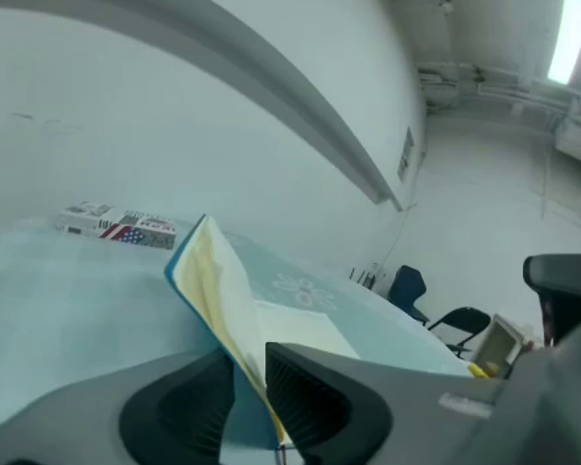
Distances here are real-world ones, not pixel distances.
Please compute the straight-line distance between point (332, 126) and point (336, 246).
0.969 meters
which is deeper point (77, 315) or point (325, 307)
point (325, 307)
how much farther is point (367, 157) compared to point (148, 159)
0.874 meters
